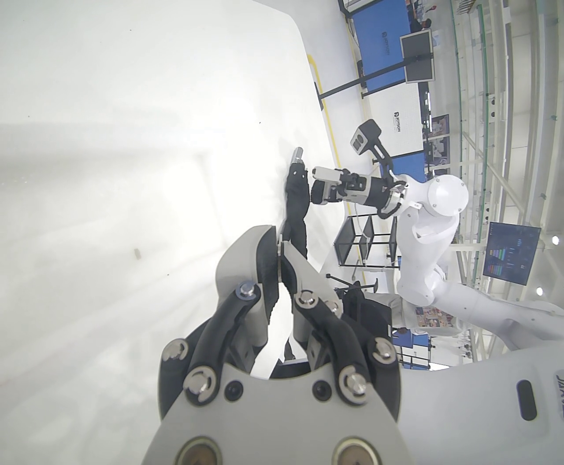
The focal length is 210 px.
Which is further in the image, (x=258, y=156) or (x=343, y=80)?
(x=343, y=80)

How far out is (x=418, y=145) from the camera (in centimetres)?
370.7

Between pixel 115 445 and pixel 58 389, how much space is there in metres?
0.085

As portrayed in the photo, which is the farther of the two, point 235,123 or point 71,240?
point 235,123

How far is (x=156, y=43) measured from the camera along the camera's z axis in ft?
0.745

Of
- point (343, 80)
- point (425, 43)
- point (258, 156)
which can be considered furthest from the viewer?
point (343, 80)

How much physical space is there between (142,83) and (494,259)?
418.0 cm

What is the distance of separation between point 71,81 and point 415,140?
15.551 feet

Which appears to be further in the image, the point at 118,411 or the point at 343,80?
the point at 343,80

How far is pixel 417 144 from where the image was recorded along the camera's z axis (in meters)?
3.715

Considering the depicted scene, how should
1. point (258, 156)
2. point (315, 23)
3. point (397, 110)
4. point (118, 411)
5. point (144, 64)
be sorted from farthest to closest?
1. point (397, 110)
2. point (315, 23)
3. point (258, 156)
4. point (144, 64)
5. point (118, 411)

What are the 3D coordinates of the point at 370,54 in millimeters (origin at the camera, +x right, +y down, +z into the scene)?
(1589, -3218, 3430)

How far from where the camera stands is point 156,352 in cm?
22.3

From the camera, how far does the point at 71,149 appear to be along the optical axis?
0.533ft

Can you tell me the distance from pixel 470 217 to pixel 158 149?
6208 millimetres

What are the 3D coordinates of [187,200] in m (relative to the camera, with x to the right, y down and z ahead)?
(-0.106, -0.047, 0.246)

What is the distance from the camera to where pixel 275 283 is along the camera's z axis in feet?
0.408

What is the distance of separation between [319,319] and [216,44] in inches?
16.03

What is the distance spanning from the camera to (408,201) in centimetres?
36.8

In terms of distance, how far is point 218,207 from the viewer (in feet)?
0.930

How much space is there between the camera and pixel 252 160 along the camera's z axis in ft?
1.191

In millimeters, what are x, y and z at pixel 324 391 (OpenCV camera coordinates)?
(14, 44, 60)

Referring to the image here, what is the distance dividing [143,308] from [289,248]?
0.177 meters
